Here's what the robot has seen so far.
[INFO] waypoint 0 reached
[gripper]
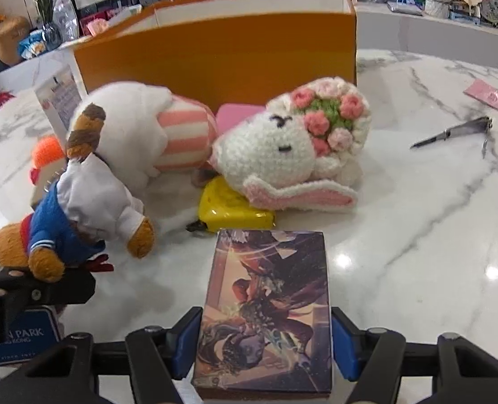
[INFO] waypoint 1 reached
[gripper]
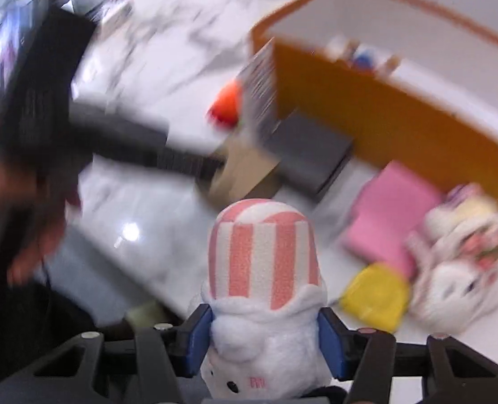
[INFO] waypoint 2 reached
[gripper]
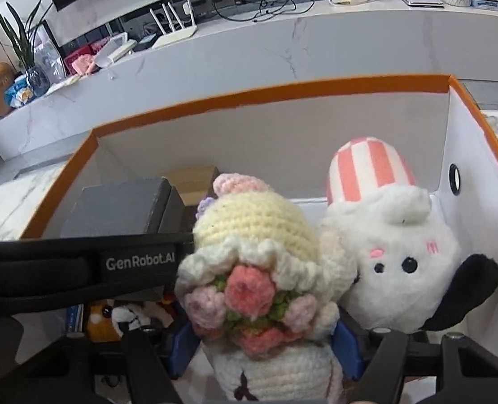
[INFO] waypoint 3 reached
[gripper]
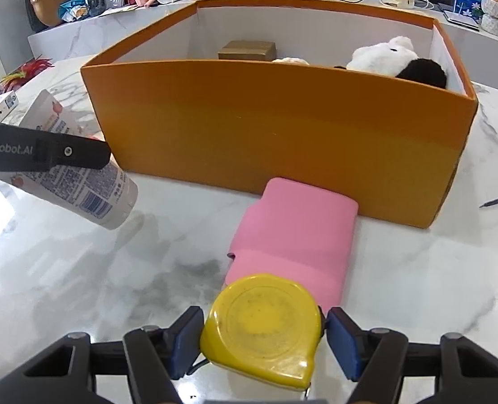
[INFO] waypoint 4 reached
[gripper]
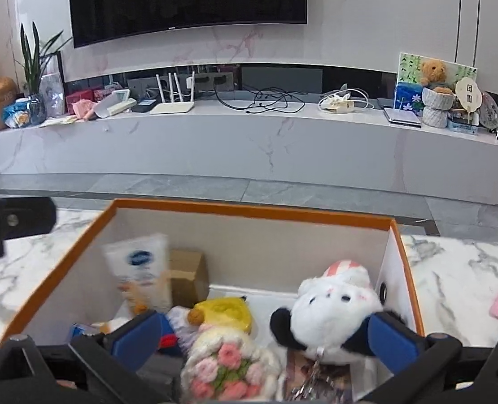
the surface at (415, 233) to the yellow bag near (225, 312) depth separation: 79.4 cm
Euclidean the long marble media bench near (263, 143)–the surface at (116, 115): 72.1 cm
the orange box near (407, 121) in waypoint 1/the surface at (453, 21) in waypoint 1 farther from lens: the surface at (453, 21) in waypoint 1
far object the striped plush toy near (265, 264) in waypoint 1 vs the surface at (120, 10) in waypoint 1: the surface at (120, 10) in waypoint 1
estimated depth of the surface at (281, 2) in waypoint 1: 54.5 cm
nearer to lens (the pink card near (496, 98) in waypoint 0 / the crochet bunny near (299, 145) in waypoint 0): the crochet bunny
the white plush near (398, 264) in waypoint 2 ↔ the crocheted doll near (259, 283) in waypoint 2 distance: 6.9 cm
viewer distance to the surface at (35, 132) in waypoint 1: 14.7 cm
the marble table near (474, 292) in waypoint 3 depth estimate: 19.1 cm
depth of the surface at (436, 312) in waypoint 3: 18.6 cm
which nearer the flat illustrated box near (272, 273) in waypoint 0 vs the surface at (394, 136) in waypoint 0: the flat illustrated box near (272, 273) in waypoint 0
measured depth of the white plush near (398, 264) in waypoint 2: 13.2 cm
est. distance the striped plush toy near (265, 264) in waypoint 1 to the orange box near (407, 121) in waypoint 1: 21.3 cm
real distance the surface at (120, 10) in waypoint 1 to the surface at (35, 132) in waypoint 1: 54.0 cm
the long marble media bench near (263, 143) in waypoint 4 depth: 140.4 cm
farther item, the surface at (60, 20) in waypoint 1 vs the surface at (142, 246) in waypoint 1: the surface at (142, 246) in waypoint 1
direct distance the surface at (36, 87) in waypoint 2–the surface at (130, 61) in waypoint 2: 71.6 cm
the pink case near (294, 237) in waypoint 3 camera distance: 21.6 cm
